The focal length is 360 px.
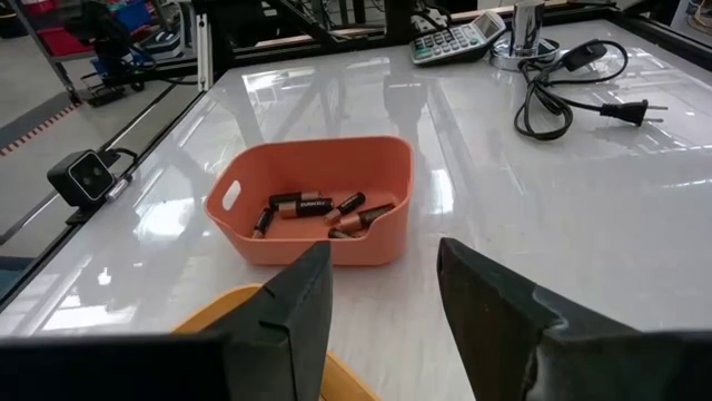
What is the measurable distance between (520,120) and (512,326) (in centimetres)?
38.3

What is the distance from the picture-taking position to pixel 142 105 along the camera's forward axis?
9.082 feet

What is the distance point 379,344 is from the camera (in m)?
0.23

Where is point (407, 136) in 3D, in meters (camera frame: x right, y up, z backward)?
(0.060, 0.073, -0.413)

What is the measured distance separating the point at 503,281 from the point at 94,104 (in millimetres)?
3611

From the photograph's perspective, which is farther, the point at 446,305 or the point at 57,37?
the point at 57,37

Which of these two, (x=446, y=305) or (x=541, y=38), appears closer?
(x=446, y=305)

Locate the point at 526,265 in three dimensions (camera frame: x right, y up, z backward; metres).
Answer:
(0.121, -0.045, -0.254)

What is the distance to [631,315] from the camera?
21.5 centimetres

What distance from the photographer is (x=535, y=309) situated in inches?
2.56

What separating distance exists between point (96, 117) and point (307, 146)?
308.3 cm

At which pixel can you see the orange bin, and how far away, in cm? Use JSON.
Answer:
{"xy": [323, 148], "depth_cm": 31.5}

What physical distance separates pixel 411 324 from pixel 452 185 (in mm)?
147

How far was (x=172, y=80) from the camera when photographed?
29.63 inches

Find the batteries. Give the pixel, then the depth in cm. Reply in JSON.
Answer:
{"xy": [317, 209], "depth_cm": 31.7}

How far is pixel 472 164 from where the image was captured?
355 millimetres

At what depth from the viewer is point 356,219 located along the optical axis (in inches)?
11.52

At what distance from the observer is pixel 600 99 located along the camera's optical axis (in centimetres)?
41.3

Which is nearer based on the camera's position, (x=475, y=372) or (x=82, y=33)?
(x=475, y=372)
